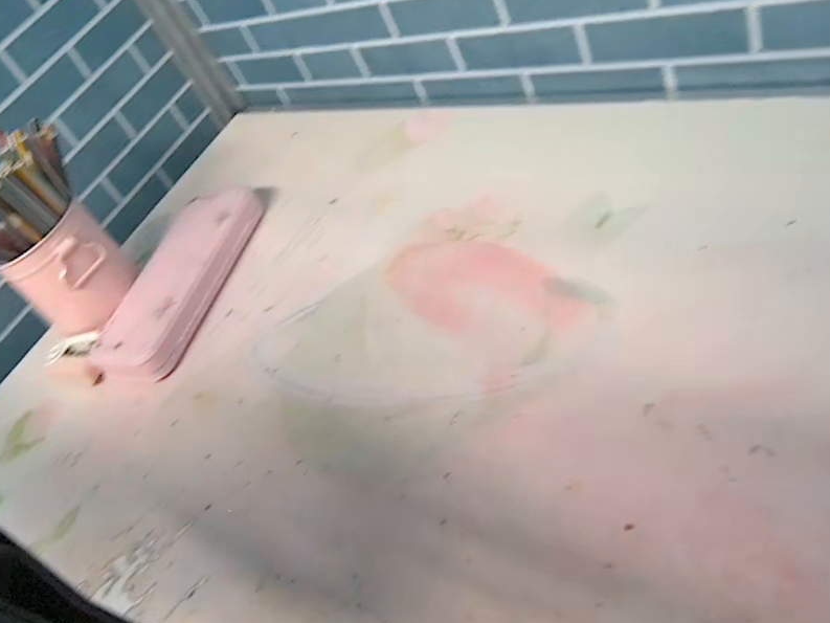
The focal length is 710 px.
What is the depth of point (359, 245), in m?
0.59
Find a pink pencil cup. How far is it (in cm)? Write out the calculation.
Pixel: (71, 276)
Edges: (34, 307), (111, 240)
Size in pixels = sqrt((111 - 34)**2 + (307 - 240)**2) = 102 px
Real size ~ 8.8 cm
Distance = focal length * real size / size in pixels = 710 * 8.8 / 102 = 61.3 cm
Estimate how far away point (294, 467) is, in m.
0.46
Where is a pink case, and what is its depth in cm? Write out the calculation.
Pixel: (162, 311)
Edges: (122, 374), (243, 188)
Size in pixels = sqrt((243 - 122)**2 + (374 - 188)**2) = 222 px
Real size ~ 20.1 cm
Distance = focal length * real size / size in pixels = 710 * 20.1 / 222 = 64.3 cm
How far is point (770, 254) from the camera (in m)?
0.40
